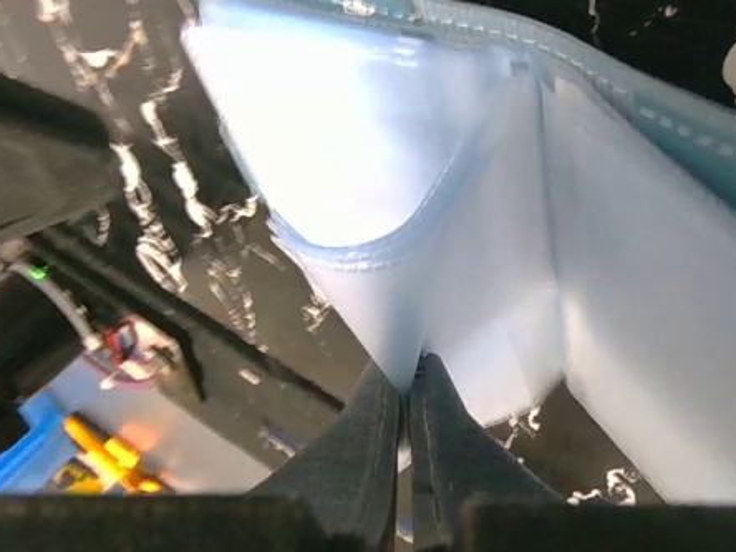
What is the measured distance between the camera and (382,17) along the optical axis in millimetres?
138

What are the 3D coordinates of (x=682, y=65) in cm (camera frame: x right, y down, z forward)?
(5.1, -3.4, 11.2)

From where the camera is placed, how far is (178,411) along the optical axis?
489 millimetres

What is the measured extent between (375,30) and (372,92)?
12 millimetres

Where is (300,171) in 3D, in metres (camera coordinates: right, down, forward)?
(-0.016, -0.025, 0.171)

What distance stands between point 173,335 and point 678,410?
29.1cm

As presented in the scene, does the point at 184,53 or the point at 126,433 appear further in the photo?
the point at 126,433

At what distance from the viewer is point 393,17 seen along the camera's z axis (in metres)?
0.137

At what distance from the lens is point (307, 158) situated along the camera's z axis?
0.166 meters

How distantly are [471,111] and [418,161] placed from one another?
0.020 metres

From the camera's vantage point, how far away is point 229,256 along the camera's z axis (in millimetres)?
271

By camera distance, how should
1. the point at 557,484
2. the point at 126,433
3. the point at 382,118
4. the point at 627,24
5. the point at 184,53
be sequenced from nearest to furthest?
1. the point at 627,24
2. the point at 382,118
3. the point at 184,53
4. the point at 557,484
5. the point at 126,433

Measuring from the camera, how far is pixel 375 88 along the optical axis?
0.466ft

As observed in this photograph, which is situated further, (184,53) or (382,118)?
(184,53)

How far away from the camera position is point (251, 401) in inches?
15.08

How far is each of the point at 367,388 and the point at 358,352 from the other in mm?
142

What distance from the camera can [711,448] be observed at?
5.71 inches

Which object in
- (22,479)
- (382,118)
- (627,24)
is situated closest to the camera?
(627,24)

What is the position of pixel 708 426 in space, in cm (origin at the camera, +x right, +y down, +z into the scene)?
(7.0, 3.1, 14.2)

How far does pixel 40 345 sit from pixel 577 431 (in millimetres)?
307

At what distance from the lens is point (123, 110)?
0.798 ft

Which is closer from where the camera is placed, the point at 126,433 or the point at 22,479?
the point at 126,433

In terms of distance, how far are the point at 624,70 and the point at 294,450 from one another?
311mm
